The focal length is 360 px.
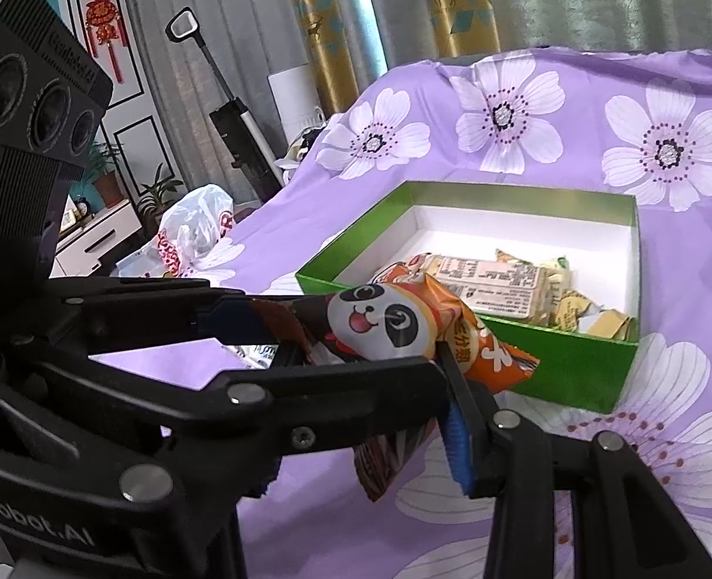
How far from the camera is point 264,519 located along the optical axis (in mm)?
197

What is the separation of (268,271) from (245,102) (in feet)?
4.691

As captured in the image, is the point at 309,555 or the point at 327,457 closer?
the point at 309,555

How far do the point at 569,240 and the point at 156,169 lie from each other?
99.46 inches

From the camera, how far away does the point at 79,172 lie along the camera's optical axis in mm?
98

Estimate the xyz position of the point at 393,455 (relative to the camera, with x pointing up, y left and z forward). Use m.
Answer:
(-0.044, -0.010, 0.088)

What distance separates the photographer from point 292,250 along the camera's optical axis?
0.494 m

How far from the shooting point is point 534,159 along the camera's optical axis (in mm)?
531

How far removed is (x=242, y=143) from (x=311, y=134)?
644 mm

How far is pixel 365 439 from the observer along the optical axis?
0.065 m

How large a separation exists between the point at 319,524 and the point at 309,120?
1259 millimetres

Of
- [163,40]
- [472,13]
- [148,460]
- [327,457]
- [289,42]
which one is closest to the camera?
[148,460]

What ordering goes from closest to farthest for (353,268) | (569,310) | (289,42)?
(569,310) < (353,268) < (289,42)

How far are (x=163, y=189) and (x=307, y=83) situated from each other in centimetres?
154.5

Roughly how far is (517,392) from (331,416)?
0.210 meters

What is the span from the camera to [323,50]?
111.1 centimetres

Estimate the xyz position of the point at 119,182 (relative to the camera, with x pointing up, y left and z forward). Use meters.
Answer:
(0.652, 1.546, 1.885)

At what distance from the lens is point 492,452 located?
2.58 inches

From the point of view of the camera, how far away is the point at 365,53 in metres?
1.008

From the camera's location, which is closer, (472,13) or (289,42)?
(472,13)

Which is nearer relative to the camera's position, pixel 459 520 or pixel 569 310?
pixel 459 520

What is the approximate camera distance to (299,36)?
3.853ft

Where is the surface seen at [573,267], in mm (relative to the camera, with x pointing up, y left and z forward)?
(18, -217, 311)
